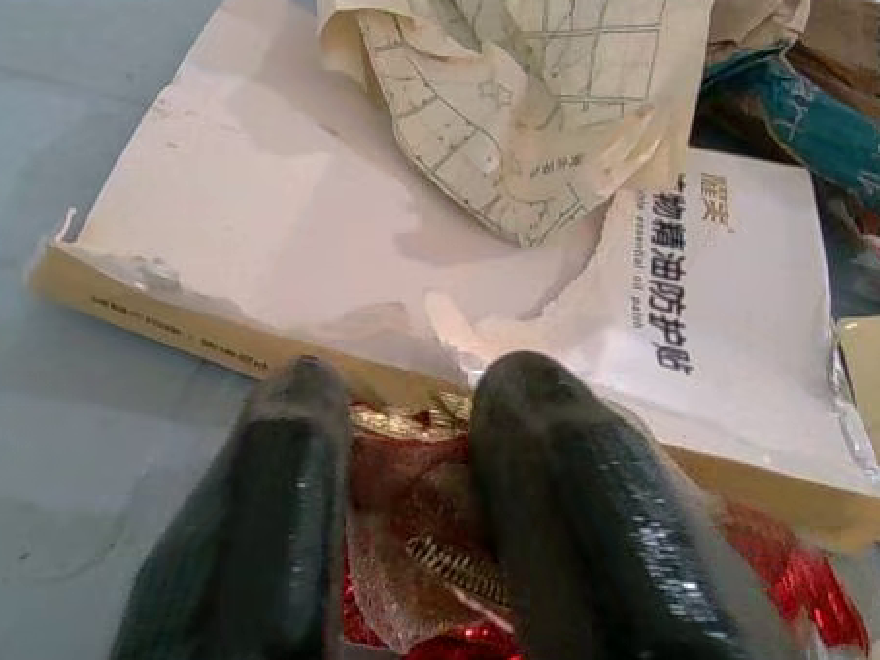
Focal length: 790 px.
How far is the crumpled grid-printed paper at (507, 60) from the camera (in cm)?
15.4
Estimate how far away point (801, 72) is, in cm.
19.0
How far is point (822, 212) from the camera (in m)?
0.189
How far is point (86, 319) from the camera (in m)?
0.126
